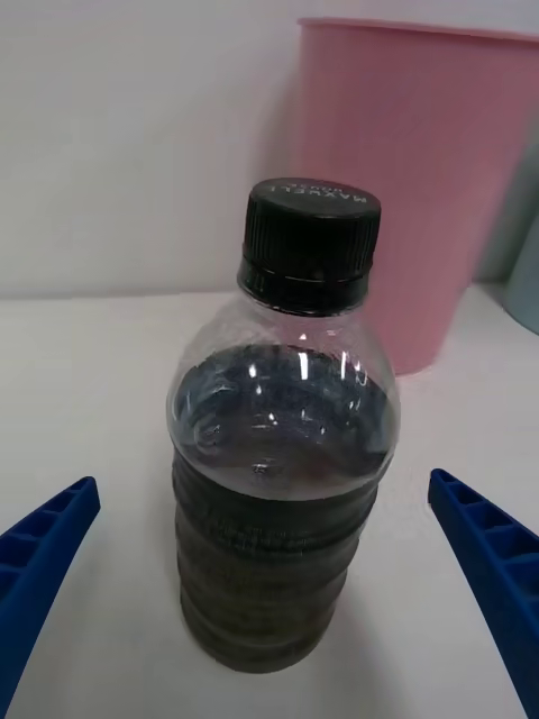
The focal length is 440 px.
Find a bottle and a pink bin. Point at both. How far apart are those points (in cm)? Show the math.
Bottle: pixel (281, 433), depth ≈ 10.8 cm
Pink bin: pixel (440, 133), depth ≈ 24.2 cm
Gap in the image plane ≈ 17.1 cm
Depth gap = 24.2 - 10.8 = 13.4 cm
Distance = sqrt(gap in the image plane^2 + depth gap^2) = sqrt(17.1^2 + 13.4^2) = 21.7 cm
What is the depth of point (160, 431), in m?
0.288
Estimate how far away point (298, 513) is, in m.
0.112
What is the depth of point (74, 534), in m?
0.128
